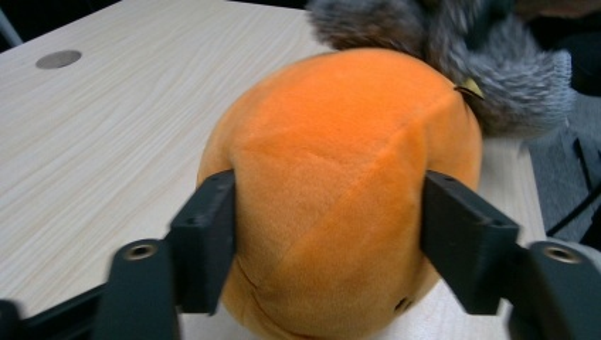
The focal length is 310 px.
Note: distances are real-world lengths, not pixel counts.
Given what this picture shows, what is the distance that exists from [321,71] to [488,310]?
0.08 metres

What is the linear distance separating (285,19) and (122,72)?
23.4 centimetres

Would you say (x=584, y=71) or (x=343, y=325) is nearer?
(x=343, y=325)

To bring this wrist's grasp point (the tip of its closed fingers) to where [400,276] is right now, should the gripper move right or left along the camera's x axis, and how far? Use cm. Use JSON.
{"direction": "right", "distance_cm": 2.1}

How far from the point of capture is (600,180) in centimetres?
108.7

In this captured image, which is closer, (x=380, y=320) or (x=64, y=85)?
(x=380, y=320)

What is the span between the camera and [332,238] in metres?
0.08

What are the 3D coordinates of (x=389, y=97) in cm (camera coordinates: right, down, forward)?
(2.6, -2.2, 9.0)

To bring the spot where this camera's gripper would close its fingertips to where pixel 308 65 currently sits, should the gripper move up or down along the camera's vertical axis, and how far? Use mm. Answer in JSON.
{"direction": "up", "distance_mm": 41}

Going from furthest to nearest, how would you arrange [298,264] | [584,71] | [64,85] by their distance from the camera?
[64,85]
[584,71]
[298,264]

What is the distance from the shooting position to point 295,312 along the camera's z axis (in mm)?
87

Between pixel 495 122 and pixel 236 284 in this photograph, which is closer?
pixel 236 284

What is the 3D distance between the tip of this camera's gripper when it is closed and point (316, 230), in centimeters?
3.3

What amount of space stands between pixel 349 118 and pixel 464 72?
6.9cm

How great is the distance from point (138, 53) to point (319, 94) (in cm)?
38.0

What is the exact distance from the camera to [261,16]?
459 mm

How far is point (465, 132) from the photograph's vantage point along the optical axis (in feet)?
0.34

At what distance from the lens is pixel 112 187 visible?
23.2cm

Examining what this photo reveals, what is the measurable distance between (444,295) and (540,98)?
0.370ft

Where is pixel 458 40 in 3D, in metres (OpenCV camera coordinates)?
(0.063, -0.052, 0.123)

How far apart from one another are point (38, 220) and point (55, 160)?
0.203 feet

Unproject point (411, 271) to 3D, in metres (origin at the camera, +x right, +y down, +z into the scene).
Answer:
(0.035, 0.032, 0.096)

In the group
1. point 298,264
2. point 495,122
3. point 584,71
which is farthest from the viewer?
point 584,71

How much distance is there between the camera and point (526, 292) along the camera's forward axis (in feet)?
0.20

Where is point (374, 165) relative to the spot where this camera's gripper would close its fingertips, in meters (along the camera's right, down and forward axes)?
(0.010, -0.009, -0.031)

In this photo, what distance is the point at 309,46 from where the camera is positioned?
0.39 m

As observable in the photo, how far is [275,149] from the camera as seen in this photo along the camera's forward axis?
0.287ft
